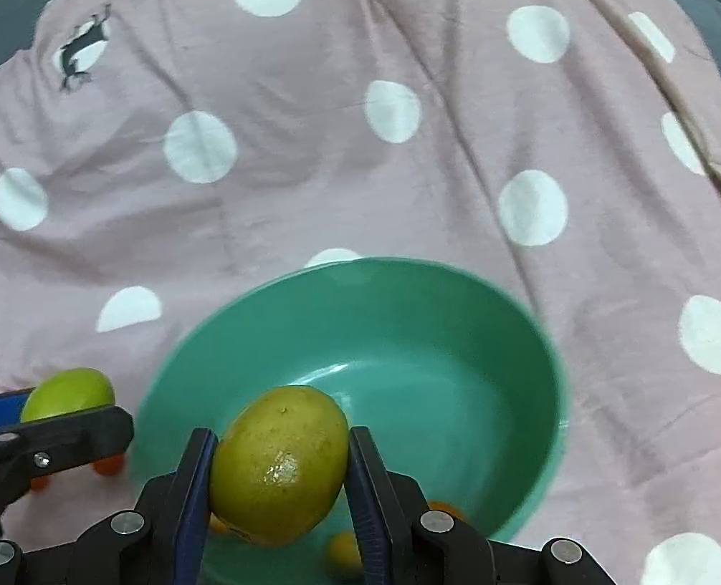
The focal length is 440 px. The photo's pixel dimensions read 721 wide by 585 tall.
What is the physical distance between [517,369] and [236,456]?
17.0 cm

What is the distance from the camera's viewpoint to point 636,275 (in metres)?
0.310

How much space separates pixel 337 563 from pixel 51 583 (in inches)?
6.02

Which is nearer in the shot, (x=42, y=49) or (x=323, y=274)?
(x=323, y=274)

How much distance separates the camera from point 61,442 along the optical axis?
0.106 metres

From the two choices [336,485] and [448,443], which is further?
[448,443]

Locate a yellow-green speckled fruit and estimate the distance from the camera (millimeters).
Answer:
(277,471), 92 millimeters

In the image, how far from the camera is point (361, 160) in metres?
0.434

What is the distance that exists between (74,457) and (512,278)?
0.343 metres

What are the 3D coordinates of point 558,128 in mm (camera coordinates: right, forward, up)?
(189, 363, 152)

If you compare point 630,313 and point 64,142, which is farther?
point 64,142

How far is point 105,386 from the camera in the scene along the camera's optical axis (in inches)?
5.56

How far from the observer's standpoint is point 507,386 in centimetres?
23.7

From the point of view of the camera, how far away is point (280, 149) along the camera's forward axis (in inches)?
16.02

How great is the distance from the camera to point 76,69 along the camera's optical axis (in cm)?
33.7

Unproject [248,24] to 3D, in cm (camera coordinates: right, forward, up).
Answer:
(-9.4, 35.4, 25.7)

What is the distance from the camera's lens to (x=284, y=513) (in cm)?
9.0

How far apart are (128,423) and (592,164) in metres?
0.396
